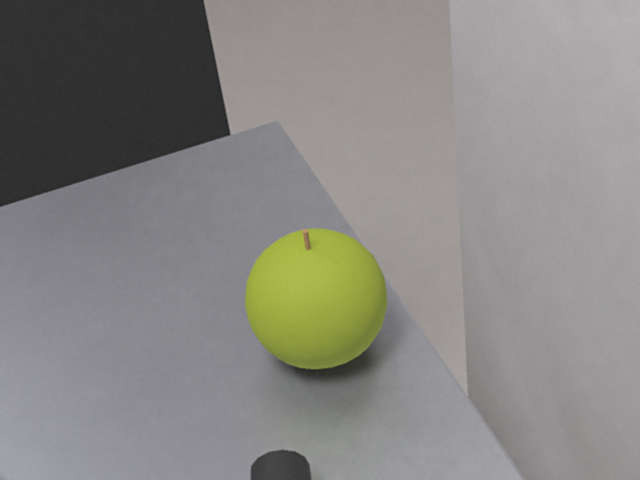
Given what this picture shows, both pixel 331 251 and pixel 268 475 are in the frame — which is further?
pixel 331 251

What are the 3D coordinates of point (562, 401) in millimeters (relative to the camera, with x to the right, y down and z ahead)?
(160, 107, 735)

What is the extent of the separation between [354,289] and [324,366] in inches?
1.62

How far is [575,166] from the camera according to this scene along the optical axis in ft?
1.993

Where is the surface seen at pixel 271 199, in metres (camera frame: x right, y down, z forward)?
(-0.027, -0.023, 0.627)

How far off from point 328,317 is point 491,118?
0.855 ft

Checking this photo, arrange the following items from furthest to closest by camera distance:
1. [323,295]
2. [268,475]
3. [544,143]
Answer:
1. [544,143]
2. [323,295]
3. [268,475]

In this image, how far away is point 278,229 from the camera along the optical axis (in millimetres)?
606

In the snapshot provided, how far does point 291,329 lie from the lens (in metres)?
0.486

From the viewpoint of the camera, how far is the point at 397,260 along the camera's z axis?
6.027 ft

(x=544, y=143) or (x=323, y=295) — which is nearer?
(x=323, y=295)

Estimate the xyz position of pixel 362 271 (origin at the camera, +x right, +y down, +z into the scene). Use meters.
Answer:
(0.019, 0.014, 0.493)

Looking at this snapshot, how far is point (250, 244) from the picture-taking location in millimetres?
599

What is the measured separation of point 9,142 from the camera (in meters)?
0.862

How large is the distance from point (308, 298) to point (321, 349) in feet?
0.081

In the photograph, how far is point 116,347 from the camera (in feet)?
1.801

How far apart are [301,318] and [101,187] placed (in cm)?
22.0

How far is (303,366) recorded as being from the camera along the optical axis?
0.504 metres

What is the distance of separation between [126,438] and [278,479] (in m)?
0.093

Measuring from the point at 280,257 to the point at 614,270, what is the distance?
20.8 cm

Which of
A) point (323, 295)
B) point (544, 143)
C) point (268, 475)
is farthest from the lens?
point (544, 143)

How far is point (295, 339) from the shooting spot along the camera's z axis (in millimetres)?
488
